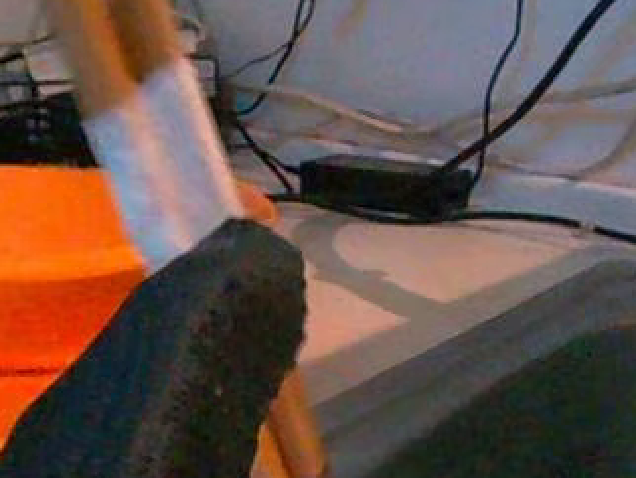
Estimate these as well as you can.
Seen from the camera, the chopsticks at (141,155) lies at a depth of 0.102 m.
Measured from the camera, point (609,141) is 0.532 m away.
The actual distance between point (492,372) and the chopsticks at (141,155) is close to 0.270 m.
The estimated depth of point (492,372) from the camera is 0.344 m.
